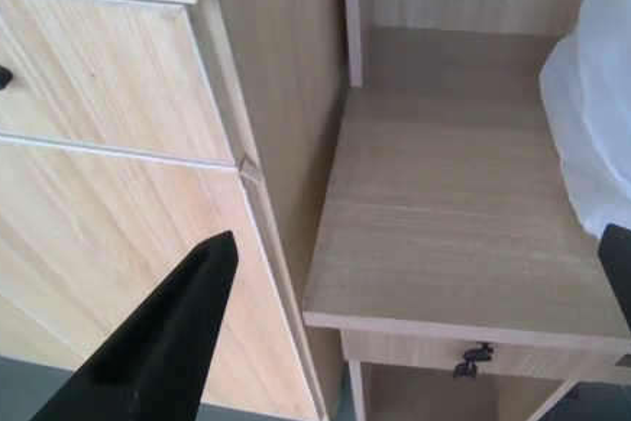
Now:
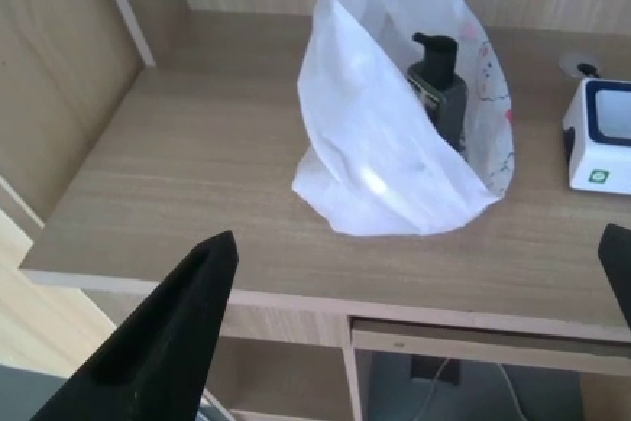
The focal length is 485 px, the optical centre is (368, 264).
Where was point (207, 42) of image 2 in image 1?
[404, 60]
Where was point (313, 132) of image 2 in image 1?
[612, 166]
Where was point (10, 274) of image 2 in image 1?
hidden
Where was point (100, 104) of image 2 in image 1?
[322, 128]
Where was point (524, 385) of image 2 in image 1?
out of view
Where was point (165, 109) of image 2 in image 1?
[390, 133]
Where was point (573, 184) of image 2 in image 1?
out of view
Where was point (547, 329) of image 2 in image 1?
out of view
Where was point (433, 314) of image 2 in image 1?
out of view
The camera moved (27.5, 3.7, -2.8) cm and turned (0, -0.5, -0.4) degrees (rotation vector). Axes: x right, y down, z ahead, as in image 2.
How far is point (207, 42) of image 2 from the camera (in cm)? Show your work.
Same point in image 1: (404, 60)
Lens distortion: small
Without the rotation = (404, 60) rotated by (0, 0.5, 0.4) degrees = (410, 60)
Shift in x = 410 - 207 = 203 px
Pixels from centre = 410 - 368 = 42 px
Depth = (focal length · move right - pixels from centre · move ahead) / shift = (485 · 27.5 - 42 · (-2.8)) / 203 = (13337.5 - (-117.6)) / 203 = 13455.1 / 203 = 66.3 cm
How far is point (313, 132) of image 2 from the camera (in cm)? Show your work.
Same point in image 1: (612, 166)
Lens distortion: small
Without the rotation = (612, 166) rotated by (0, 0.5, 0.4) degrees = (618, 167)
Shift in x = 618 - 313 = 305 px
Pixels from centre = 618 - 368 = 250 px
Depth = (focal length · move right - pixels from centre · move ahead) / shift = (485 · 27.5 - 250 · (-2.8)) / 305 = (13337.5 - (-700)) / 305 = 14037.5 / 305 = 46.0 cm
